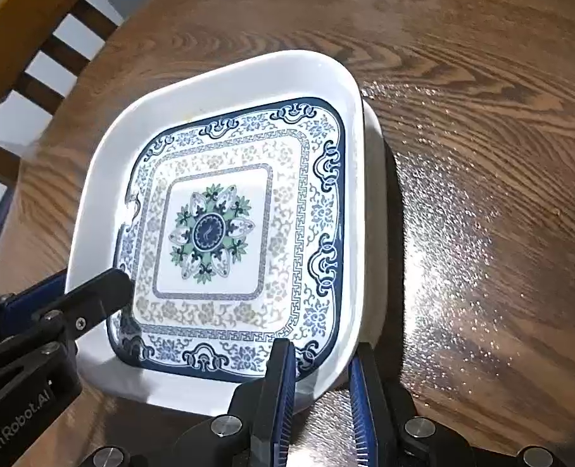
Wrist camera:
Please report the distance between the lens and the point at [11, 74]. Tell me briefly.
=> Roughly 370 millimetres from the viewpoint.
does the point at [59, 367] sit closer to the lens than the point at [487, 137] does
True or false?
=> True.
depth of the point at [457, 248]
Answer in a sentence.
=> The depth is 144 millimetres.
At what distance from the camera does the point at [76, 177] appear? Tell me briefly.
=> Close to 266 millimetres.
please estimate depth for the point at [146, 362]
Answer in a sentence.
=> I'd say 169 millimetres.
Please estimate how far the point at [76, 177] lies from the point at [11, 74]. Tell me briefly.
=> ~267 millimetres
